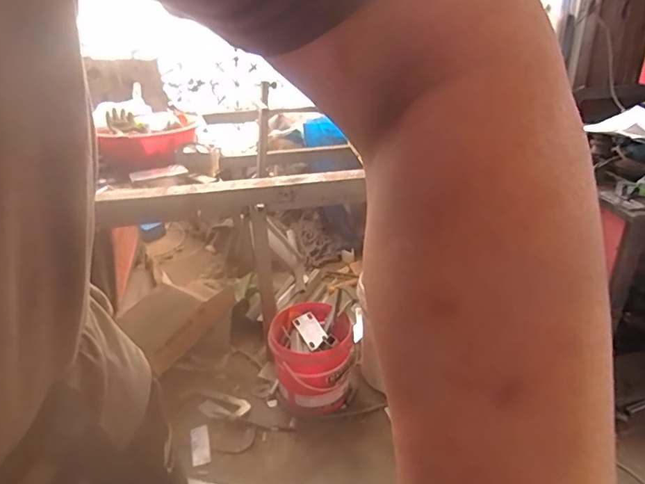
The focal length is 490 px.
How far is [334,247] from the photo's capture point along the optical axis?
2573 millimetres

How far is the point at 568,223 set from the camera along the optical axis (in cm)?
13.4

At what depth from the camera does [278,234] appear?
7.140ft

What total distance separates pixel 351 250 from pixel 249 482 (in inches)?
52.76

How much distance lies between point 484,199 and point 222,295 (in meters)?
1.915

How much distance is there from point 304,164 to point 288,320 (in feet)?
3.480

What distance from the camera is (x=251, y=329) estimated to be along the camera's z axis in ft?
6.588

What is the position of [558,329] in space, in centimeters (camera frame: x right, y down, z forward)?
(6.5, 2.4, 13.1)

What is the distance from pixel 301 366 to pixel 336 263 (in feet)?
3.521

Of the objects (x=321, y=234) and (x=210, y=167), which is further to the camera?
(x=321, y=234)

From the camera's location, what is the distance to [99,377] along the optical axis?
0.391m

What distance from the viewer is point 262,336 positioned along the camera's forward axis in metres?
1.970

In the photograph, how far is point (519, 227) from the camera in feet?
0.440

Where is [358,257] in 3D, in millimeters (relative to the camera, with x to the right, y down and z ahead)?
(186, 80, 2501)

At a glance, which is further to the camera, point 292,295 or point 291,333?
point 292,295

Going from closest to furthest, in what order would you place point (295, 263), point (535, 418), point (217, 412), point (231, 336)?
point (535, 418) < point (217, 412) < point (231, 336) < point (295, 263)

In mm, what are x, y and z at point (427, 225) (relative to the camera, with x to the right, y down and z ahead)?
(31, -5, 144)

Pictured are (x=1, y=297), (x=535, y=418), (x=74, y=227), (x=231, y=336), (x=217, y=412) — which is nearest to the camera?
(x=535, y=418)

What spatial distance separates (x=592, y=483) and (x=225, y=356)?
6.087 ft

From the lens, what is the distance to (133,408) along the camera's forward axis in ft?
1.462

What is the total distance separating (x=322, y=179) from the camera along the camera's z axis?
1.377m

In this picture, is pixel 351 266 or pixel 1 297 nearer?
pixel 1 297

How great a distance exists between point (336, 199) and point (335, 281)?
102.2cm
